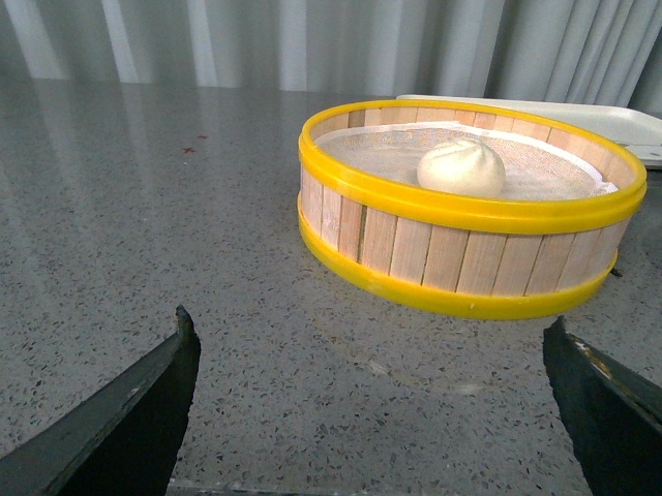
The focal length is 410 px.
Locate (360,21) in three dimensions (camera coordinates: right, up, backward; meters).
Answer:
(0.050, 0.392, -0.689)

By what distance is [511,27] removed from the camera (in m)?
0.69

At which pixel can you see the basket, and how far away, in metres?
[455,259], 0.203 metres

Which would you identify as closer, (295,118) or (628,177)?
(628,177)

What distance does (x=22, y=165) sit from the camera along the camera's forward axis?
377 millimetres

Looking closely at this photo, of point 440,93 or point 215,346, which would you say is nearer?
point 215,346

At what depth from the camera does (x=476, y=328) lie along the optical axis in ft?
0.70

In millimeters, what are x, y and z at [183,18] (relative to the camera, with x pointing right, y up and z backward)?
(-245, 394, -682)

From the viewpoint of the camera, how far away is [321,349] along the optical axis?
19.5 cm

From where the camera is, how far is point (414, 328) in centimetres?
21.2

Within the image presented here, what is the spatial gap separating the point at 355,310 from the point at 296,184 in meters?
0.18

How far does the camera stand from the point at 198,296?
225 mm

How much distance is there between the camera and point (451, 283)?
21.0cm

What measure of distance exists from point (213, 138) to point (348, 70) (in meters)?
0.37

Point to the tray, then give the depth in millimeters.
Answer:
[621, 123], 634 millimeters

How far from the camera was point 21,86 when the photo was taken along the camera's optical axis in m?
0.69

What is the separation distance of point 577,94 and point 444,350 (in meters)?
0.71

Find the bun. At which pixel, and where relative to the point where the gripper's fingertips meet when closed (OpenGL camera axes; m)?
(462, 168), offset (0.076, 0.076, -0.161)

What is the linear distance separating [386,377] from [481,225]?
0.269 feet

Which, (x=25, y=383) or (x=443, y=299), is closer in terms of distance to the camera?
(x=25, y=383)
